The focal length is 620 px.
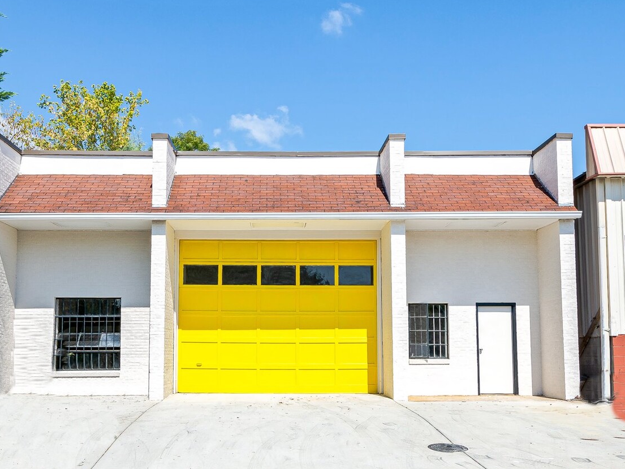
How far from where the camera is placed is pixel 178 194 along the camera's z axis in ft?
43.0

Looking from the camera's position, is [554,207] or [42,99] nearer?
[554,207]

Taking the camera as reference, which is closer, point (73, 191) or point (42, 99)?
point (73, 191)

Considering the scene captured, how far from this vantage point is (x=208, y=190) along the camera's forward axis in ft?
43.7

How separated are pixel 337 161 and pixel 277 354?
451 cm

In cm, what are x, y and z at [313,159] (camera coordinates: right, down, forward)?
(-1, -166, 1421)

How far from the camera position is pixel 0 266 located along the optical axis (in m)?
12.1

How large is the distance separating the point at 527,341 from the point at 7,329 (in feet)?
36.1

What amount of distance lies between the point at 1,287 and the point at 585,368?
11994 mm

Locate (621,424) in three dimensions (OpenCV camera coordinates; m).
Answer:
(5.22, 3.24, 10.61)

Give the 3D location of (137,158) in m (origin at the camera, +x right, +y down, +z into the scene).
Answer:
(-3.90, -1.65, 13.74)

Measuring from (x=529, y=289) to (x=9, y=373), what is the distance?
11200 millimetres

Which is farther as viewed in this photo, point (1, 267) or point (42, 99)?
point (42, 99)

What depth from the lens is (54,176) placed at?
13495 mm

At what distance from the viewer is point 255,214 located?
40.8ft

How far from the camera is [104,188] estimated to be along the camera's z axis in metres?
13.1

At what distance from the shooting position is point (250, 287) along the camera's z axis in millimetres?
13821

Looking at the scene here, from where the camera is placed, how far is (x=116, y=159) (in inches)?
544

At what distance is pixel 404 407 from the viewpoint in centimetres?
1170

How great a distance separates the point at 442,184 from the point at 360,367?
4.37 meters

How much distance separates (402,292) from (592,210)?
4.27 m
